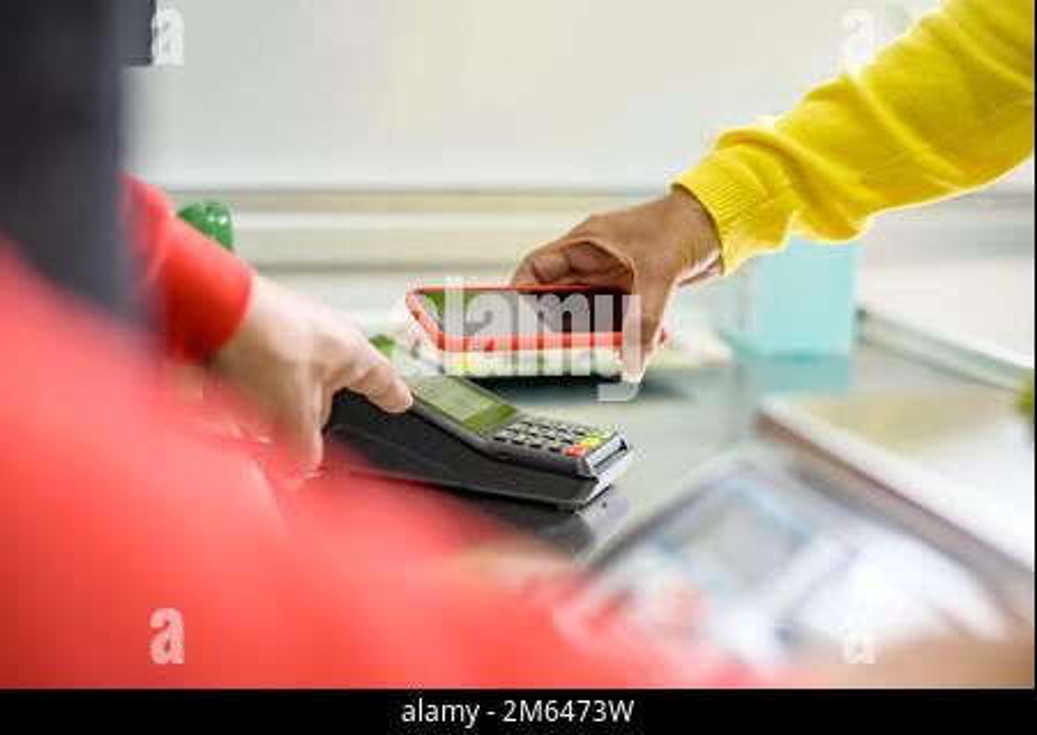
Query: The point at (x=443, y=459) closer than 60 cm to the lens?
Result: no
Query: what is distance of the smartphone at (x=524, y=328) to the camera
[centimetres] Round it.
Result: 122
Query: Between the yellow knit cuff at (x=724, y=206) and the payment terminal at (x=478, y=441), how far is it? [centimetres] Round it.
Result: 21
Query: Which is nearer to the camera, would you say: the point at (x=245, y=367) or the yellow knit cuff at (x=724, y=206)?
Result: point at (x=245, y=367)
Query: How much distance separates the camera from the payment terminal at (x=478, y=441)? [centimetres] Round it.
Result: 125
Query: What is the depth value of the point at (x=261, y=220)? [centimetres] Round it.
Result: 143
